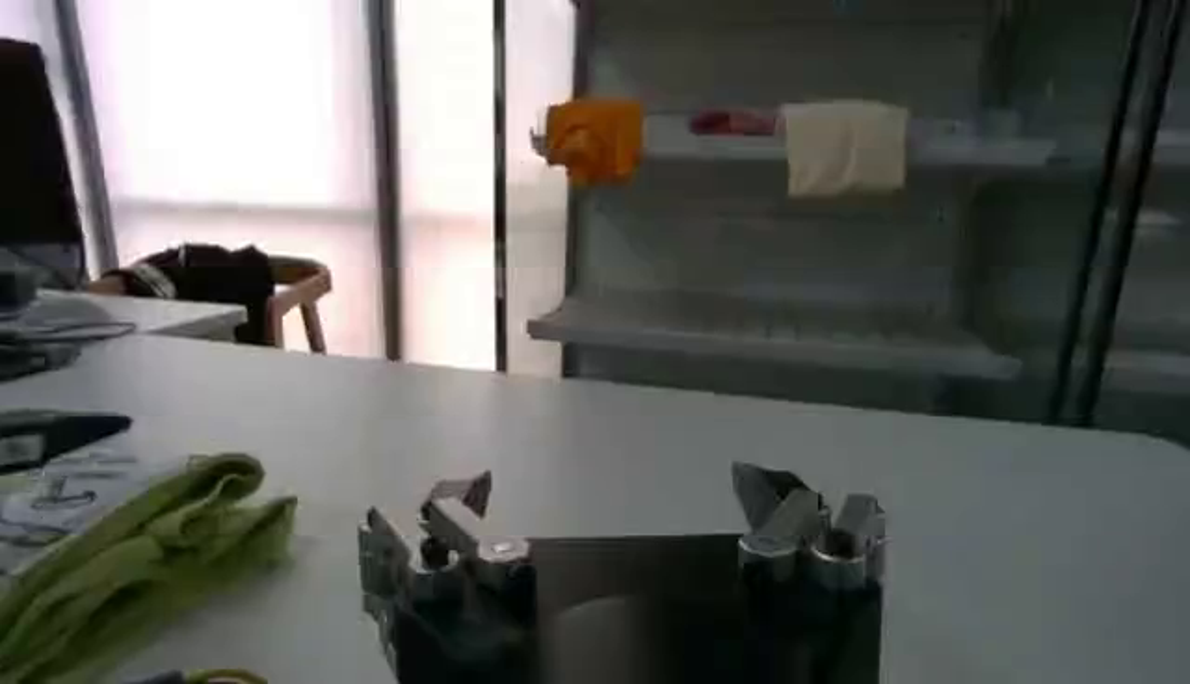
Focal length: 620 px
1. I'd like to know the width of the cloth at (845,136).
193 mm.
